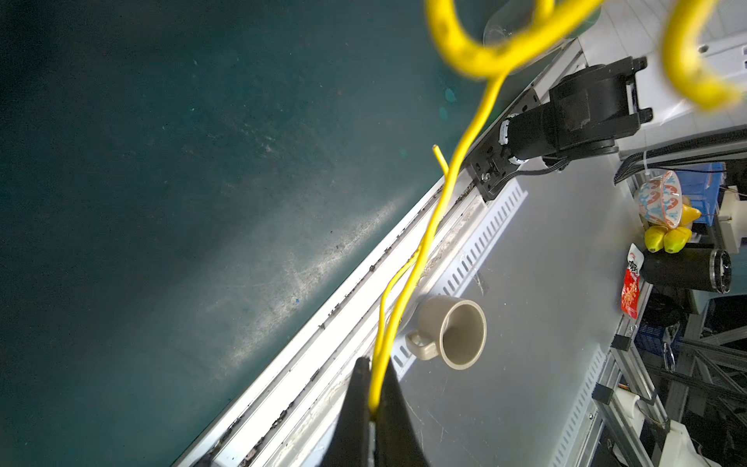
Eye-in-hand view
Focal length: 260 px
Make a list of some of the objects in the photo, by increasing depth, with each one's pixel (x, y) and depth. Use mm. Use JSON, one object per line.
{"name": "beige mug", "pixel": [453, 329], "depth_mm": 315}
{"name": "yellow lemon", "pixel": [674, 241], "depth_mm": 554}
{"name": "red snack packet", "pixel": [630, 293], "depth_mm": 574}
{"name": "yellow lemon", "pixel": [654, 236], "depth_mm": 582}

